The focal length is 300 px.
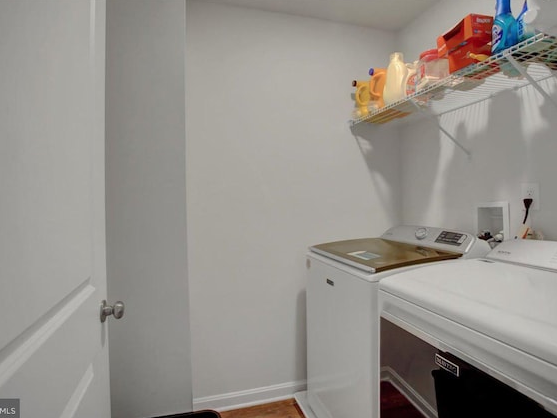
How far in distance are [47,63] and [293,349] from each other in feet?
6.62

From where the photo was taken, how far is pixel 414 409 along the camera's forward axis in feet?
5.53

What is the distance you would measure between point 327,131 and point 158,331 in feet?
5.32

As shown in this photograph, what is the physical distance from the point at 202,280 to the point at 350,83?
1.71 metres

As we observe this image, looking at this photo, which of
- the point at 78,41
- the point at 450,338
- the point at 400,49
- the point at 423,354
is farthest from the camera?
the point at 400,49

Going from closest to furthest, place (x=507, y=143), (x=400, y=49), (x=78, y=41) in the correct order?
(x=78, y=41)
(x=507, y=143)
(x=400, y=49)

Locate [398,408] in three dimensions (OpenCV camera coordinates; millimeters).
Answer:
(614, 1024, 1544)

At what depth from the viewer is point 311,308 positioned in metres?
1.78

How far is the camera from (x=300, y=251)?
6.78ft

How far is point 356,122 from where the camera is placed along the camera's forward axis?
210cm

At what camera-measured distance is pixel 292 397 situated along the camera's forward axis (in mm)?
1999

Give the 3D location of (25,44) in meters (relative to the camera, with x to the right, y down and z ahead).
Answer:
(-0.41, -0.26, 0.47)

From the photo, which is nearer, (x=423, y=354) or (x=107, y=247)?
(x=107, y=247)

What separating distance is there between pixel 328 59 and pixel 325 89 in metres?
0.22

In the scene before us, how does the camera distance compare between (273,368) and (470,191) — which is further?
(273,368)

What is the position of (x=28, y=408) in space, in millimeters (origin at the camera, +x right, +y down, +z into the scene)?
(-398, 317, 463)

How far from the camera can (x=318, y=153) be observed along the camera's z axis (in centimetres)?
210

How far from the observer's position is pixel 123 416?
132 cm

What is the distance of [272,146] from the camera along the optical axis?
6.59 feet

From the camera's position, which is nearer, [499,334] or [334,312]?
[499,334]

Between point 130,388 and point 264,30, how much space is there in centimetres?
218

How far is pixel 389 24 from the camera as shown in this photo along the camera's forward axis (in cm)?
215

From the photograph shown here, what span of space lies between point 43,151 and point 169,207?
2.74ft
